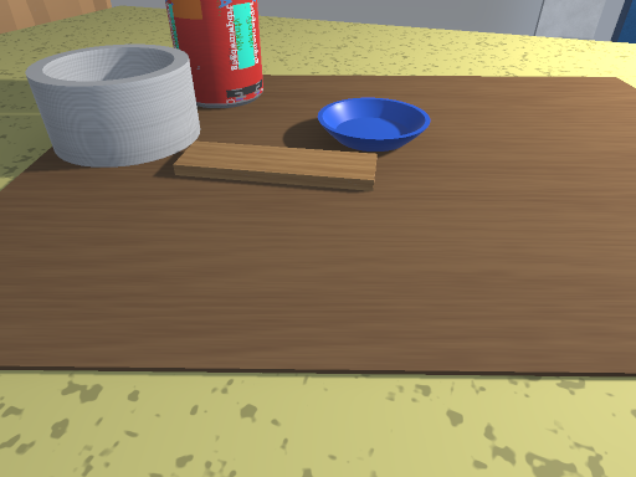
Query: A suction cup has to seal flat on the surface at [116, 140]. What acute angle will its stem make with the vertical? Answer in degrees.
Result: 90
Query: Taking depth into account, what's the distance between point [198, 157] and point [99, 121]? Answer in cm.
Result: 5.6
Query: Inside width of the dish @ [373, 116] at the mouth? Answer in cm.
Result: 6.8
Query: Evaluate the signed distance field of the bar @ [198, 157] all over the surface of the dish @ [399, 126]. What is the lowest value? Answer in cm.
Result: 0.7
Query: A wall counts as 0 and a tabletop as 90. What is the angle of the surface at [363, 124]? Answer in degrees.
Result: 90
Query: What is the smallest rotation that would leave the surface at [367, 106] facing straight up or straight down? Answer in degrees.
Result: 49
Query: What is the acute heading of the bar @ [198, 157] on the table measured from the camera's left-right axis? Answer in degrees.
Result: 9
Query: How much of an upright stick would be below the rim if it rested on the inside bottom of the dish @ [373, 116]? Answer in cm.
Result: 1.0
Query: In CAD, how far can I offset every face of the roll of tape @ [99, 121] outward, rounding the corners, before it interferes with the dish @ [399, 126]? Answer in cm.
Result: 8.1
